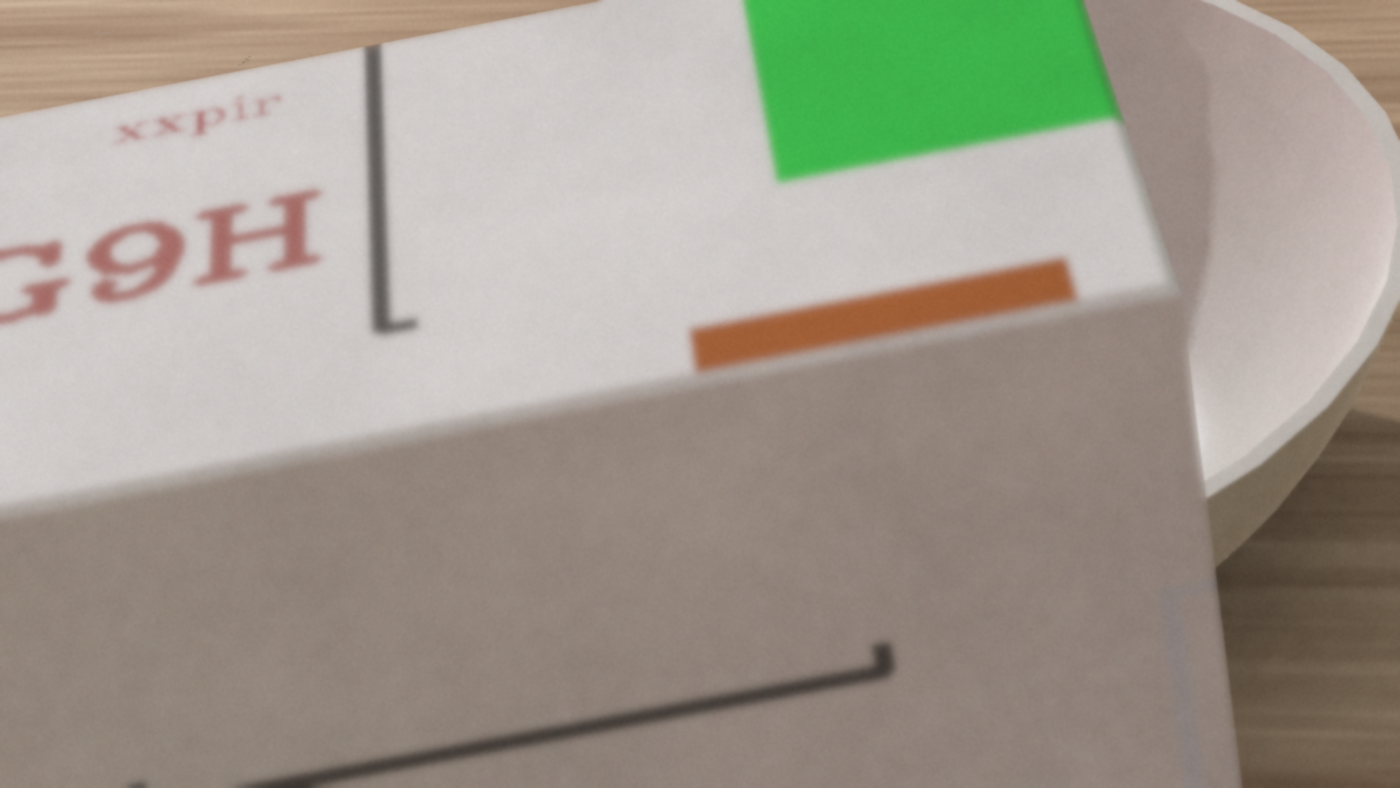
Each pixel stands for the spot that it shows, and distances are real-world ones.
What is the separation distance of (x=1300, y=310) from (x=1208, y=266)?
1.09 inches

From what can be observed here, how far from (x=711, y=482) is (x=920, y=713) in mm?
30

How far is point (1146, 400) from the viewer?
309mm

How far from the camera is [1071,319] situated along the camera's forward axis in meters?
0.30

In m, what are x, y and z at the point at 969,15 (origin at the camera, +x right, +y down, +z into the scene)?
(0.023, -0.033, 0.341)

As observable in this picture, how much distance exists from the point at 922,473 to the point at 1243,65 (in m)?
0.33

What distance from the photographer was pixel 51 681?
316 millimetres

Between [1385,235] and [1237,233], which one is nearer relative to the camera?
[1385,235]

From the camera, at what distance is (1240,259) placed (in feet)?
2.04

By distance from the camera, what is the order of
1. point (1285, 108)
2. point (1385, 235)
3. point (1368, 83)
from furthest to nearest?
point (1368, 83) > point (1285, 108) > point (1385, 235)

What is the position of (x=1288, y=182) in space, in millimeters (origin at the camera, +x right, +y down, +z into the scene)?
(92, -33, 616)

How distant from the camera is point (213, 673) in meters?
0.32

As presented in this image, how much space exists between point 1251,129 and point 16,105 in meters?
0.27

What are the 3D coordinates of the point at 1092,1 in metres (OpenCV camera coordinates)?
(0.064, -0.064, 0.644)

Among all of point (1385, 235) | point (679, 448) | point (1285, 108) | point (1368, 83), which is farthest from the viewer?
point (1368, 83)

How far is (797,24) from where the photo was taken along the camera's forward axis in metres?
0.34

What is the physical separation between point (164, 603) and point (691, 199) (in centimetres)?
5.5

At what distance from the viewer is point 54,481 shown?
308 millimetres

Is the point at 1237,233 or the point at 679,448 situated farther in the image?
the point at 1237,233

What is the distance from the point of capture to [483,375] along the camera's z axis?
1.016 ft

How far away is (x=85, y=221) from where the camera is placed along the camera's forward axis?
0.34 m

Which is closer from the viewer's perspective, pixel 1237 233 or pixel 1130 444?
pixel 1130 444

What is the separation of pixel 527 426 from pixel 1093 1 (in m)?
0.35
